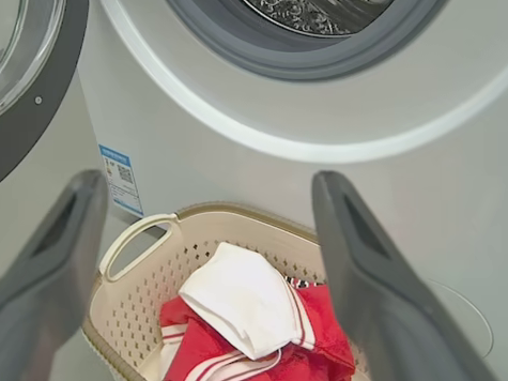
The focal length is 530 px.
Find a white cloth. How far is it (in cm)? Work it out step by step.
Position in the image: (239, 295)
Endpoints: (207, 263), (289, 342)
Span in the image = √((289 − 207)² + (342 − 263)²) = 114 px
Physical span ≈ 11.7 cm
Depth = focal length × physical span ÷ span in the image = 530 × 11.7 ÷ 114 = 54.4 cm
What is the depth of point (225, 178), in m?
0.605
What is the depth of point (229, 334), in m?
0.492
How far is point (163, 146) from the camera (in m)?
0.644
